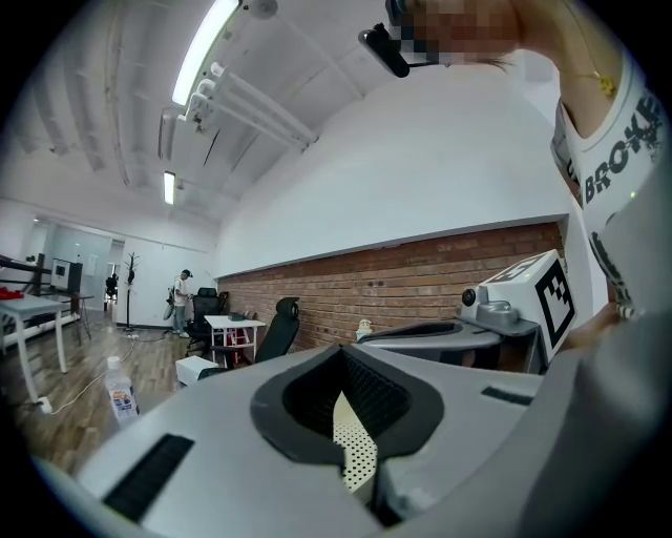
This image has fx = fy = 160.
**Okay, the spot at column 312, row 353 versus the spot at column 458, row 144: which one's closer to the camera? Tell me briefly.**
Closer: the spot at column 312, row 353

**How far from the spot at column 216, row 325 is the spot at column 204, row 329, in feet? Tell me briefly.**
Around 3.5 ft, point to point.

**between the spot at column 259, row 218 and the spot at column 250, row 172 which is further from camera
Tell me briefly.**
Farther: the spot at column 250, row 172

